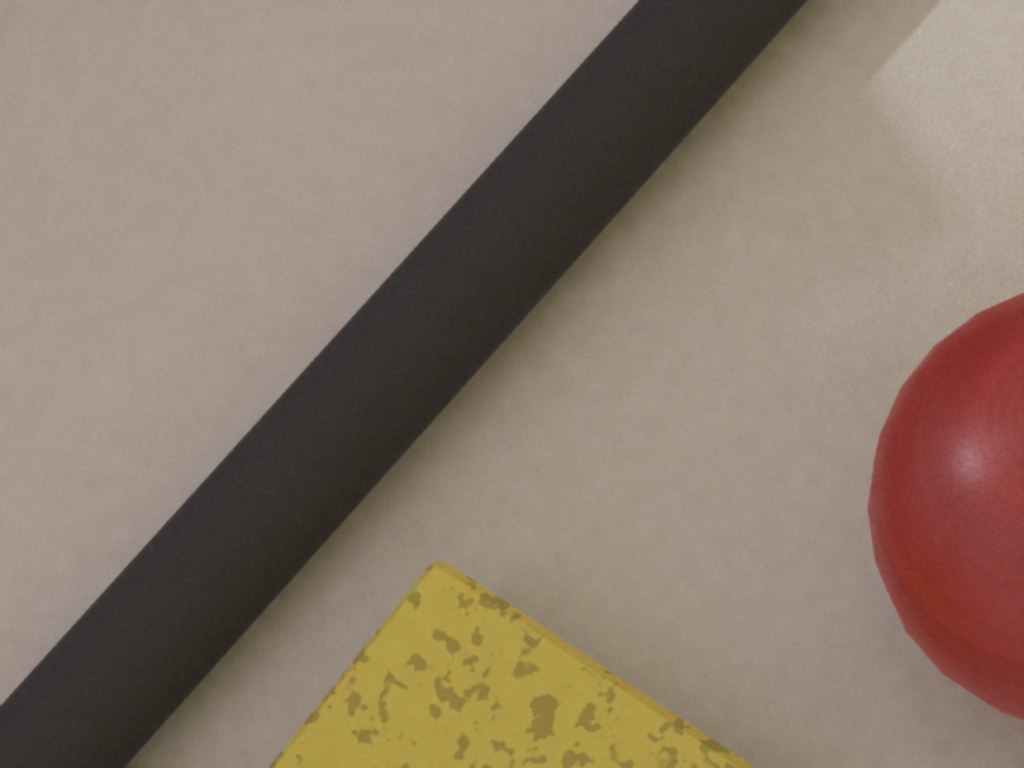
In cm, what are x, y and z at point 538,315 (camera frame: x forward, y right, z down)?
(61.6, 0.5, -1.3)

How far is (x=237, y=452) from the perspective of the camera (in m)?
0.591

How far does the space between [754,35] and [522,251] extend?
0.065 metres

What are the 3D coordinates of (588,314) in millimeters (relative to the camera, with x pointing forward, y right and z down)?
(613, 15, -14)

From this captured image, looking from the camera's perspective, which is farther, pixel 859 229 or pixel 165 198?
pixel 165 198

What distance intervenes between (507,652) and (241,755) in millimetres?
63

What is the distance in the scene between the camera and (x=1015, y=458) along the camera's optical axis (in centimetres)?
50.0

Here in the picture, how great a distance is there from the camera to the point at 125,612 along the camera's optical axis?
0.579 metres

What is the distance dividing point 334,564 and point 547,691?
2.65 inches

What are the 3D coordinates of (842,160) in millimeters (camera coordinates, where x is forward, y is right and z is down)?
(614, 65, -44)

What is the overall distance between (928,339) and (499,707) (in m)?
0.111

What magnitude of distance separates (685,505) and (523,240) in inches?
2.33

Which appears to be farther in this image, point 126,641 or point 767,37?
point 767,37

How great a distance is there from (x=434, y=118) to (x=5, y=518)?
0.119 metres

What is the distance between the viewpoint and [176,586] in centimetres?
58.0

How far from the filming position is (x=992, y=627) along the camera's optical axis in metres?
0.504

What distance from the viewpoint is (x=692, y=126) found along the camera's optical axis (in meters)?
0.615

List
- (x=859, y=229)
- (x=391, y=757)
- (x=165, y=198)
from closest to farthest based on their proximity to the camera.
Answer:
1. (x=391, y=757)
2. (x=859, y=229)
3. (x=165, y=198)

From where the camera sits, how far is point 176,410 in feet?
2.057

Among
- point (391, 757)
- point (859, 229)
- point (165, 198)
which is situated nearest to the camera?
point (391, 757)

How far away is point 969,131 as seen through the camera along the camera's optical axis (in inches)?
24.01

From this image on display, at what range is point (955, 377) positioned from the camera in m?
0.514

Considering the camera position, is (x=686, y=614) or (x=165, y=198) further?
(x=165, y=198)
